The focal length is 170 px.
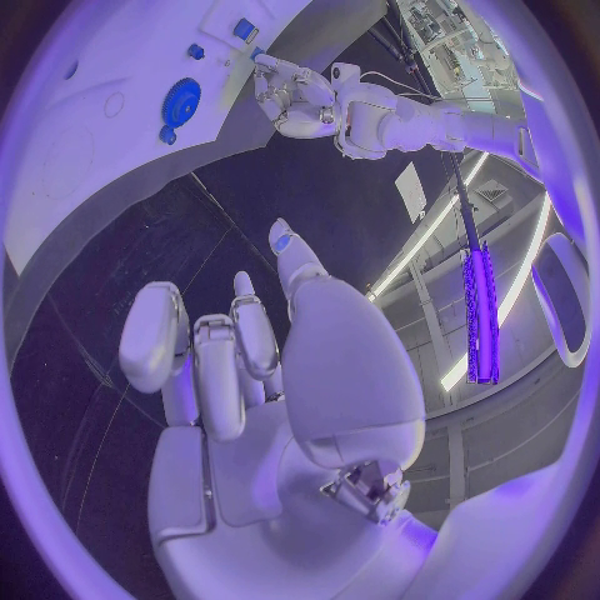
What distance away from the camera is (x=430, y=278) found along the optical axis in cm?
234.7

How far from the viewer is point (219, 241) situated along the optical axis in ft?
2.649

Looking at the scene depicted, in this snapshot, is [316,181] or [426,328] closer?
[316,181]

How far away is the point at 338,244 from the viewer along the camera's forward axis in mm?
1019

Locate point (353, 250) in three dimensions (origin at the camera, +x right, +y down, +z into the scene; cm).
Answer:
(38.1, -25.5, 105.0)

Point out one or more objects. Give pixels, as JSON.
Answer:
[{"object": "disc", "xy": [180, 101]}]

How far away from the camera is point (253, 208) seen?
85.8cm

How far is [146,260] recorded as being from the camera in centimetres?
54.3

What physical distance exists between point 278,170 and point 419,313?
2671 mm

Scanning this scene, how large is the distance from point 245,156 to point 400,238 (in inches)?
43.75

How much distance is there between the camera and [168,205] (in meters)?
0.632

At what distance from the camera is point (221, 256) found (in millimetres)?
796

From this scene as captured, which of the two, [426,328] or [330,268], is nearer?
[330,268]

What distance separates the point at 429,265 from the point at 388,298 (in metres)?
0.932

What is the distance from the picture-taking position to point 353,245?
103.6cm

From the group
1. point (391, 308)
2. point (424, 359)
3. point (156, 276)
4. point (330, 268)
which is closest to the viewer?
point (156, 276)

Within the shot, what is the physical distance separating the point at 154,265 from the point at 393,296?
3.261 m

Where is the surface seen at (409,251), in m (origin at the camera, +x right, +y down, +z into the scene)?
(1.673, -0.554, 2.100)
